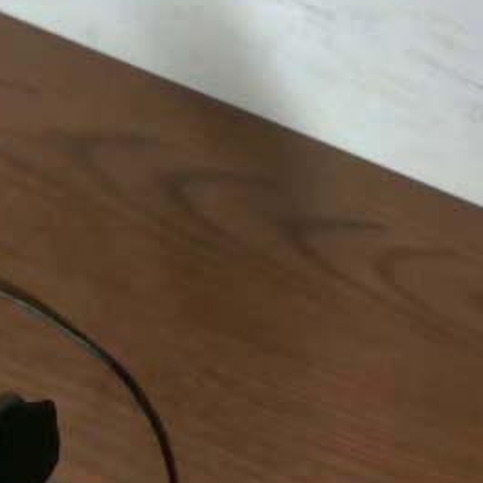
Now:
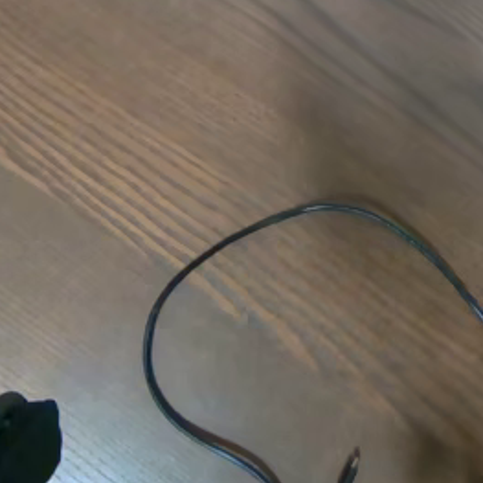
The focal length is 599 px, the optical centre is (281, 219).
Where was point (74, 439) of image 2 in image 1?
out of view
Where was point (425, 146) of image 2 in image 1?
[13, 200]
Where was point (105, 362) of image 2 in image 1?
out of view
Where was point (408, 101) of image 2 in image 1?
out of view
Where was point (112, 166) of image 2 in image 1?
out of view
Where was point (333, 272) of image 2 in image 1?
out of view
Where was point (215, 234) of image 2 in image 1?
out of view
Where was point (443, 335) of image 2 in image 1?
[55, 377]
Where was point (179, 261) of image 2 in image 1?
out of view
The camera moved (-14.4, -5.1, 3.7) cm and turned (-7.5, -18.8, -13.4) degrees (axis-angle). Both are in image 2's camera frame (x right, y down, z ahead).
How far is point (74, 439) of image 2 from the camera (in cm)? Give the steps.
In image 1: out of view, so can't triangulate
Depth by eye ≈ 37.8 cm
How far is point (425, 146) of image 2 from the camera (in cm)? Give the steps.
In image 1: (13, 200)
Lens distortion: small
With the camera's turn undone = (13, 200) rotated by (7.5, 18.8, 13.4) degrees = (241, 90)
Shift in x = 241 - 425 = -184 px
Pixels from centre = 241 - 281 = -40 px
Depth = (focal length · move right - pixels from centre · move ahead) / shift = (599 · (-14.4) - (-40) · 3.7) / (-184) = (-8625.6 - (-148)) / (-184) = -8477.6 / (-184) = 46.1 cm
